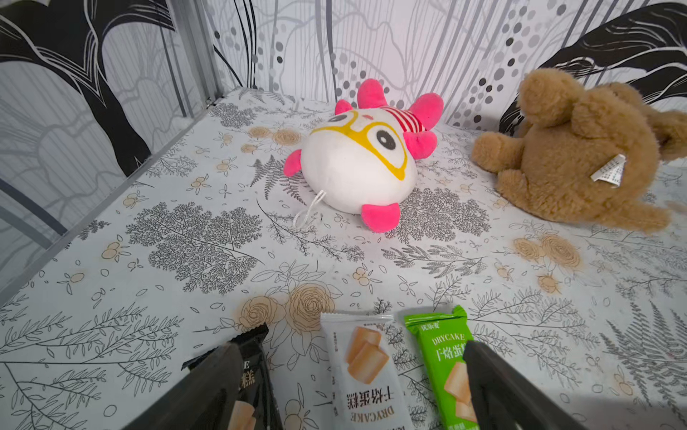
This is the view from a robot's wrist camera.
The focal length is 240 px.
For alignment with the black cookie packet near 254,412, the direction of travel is left.
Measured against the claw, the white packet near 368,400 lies right.
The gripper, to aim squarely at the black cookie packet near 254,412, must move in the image down.
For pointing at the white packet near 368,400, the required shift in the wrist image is down.
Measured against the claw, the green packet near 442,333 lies right.
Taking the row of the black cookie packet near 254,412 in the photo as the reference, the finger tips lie above it.
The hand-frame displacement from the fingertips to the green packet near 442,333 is 7.4 cm right, 7.3 cm down and 6.7 cm forward.
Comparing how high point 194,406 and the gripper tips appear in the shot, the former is lower.
